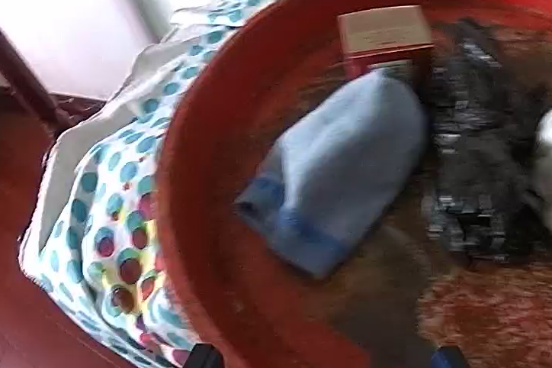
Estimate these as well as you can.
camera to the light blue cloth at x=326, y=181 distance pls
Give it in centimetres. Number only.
20.6
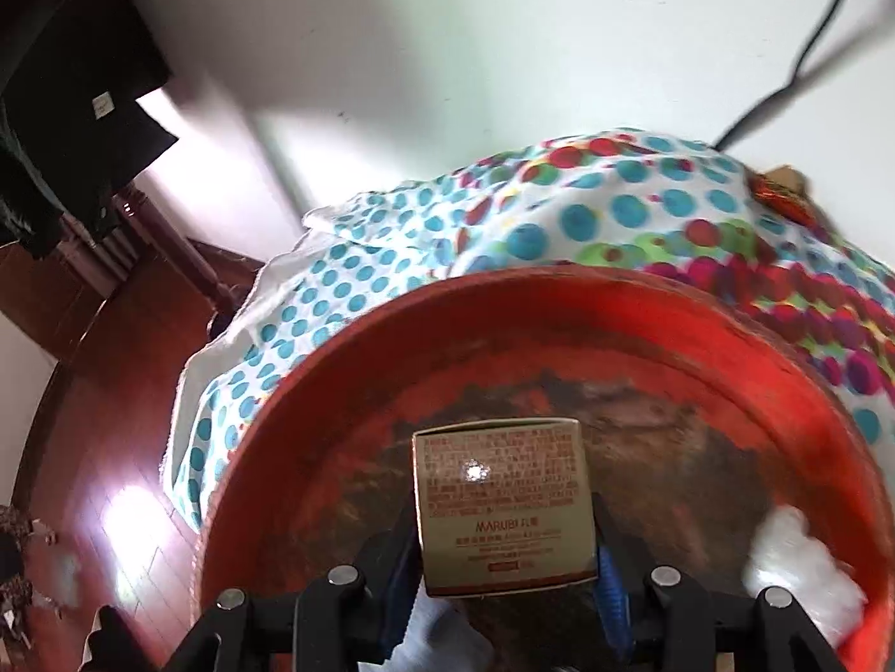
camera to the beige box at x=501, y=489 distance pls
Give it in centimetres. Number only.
9.4
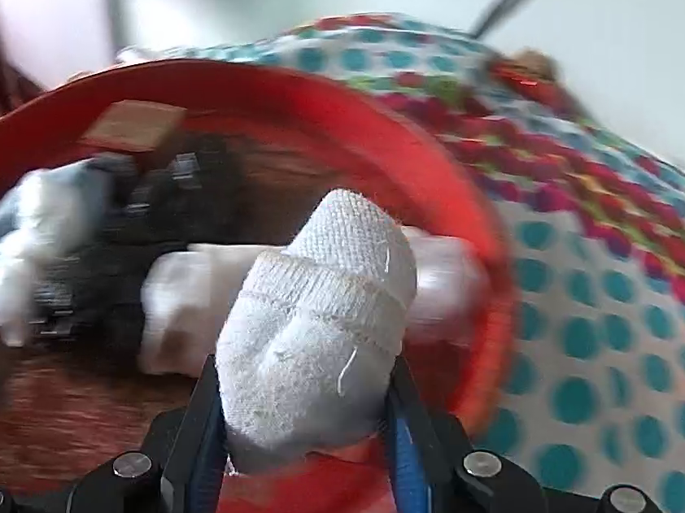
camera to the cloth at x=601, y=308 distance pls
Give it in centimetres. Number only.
24.9
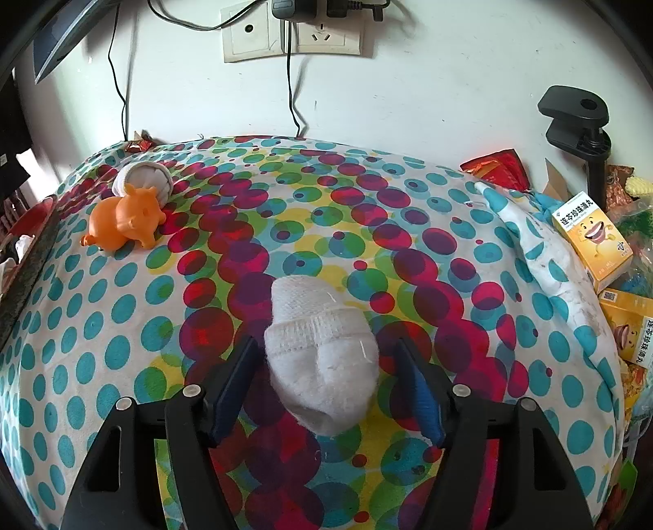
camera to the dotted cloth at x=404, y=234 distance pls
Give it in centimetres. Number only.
17.8
